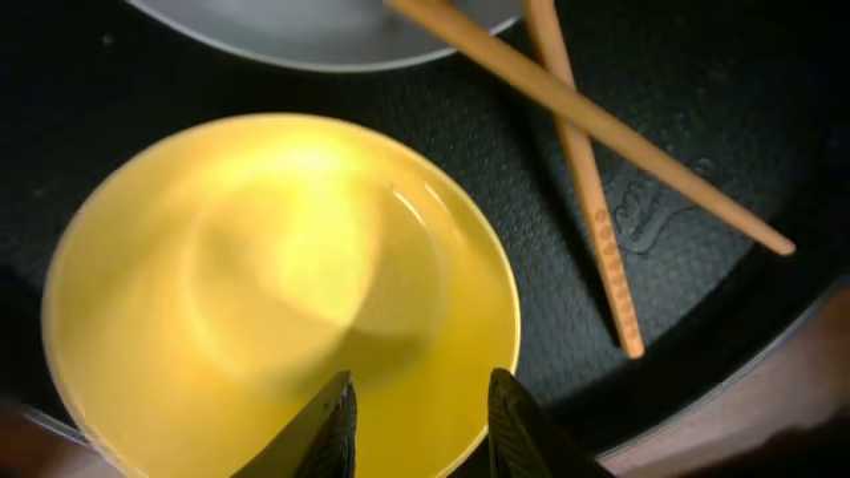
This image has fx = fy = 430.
(1) pointing line of jaws within 2.6 centimetres of the plate at pixel (279, 258)
Solution: no
(2) Where does the round black tray at pixel (715, 73) lie vertically with respect to the gripper's line of approach, according to the wrist camera? [centimeters]
Solution: 5.8 centimetres up
(3) For alignment with the round black tray at pixel (715, 73), would you move the gripper left or right?
Solution: right
(4) Quick check: fingertips to the plate at pixel (279, 258), along the approach axis, how far? [centimeters]
Solution: 5.0 centimetres
